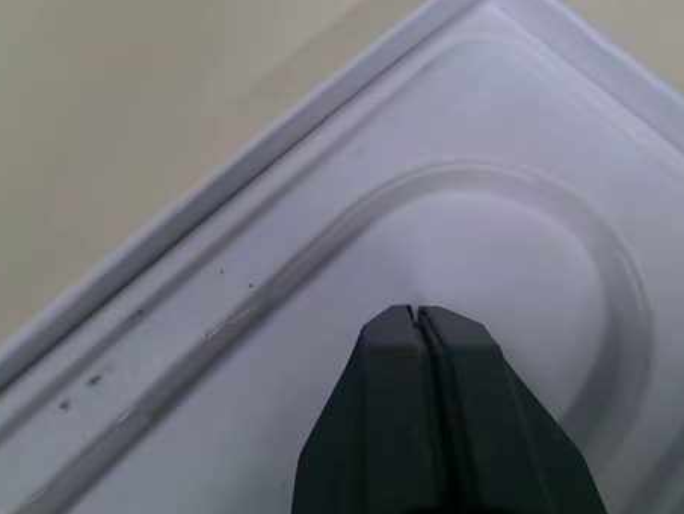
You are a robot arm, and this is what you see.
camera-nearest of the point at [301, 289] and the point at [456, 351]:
the point at [456, 351]
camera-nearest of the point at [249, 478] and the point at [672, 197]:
the point at [249, 478]
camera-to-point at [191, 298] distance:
9.5 cm
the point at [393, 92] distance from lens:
11.3 cm
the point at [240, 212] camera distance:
10.0 cm
